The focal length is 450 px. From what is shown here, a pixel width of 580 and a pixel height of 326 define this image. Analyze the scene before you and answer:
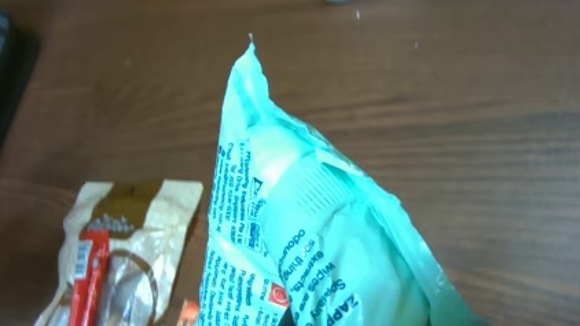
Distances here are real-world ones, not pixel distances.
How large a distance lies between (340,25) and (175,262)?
0.816 feet

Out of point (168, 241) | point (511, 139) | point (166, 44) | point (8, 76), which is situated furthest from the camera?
point (8, 76)

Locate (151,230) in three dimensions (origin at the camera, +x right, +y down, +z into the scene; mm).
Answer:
(-117, 58, 399)

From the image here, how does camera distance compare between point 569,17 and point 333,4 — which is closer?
point 569,17

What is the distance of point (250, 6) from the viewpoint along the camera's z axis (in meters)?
0.451

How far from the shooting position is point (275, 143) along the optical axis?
0.327 ft

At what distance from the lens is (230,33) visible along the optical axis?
0.453 meters

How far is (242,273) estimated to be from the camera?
0.368ft

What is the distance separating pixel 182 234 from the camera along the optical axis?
393mm

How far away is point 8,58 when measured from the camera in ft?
1.888

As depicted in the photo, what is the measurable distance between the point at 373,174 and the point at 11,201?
43.2cm

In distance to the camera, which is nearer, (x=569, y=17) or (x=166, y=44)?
(x=569, y=17)

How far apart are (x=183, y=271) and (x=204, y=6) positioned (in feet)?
0.898

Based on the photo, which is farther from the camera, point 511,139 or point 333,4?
point 333,4

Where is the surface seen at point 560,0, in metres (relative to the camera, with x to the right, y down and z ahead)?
(0.195, -0.118, 0.300)

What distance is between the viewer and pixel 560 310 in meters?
0.246

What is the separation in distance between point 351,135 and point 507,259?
148 millimetres

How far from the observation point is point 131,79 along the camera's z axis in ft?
1.659

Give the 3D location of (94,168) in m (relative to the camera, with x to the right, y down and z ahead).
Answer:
(-0.201, 0.006, 0.491)

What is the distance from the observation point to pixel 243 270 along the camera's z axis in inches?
4.39

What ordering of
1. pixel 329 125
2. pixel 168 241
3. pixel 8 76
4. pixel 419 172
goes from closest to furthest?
1. pixel 419 172
2. pixel 329 125
3. pixel 168 241
4. pixel 8 76

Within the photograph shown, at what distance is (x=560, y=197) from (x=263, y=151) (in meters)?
0.242

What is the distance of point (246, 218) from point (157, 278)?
0.312 metres
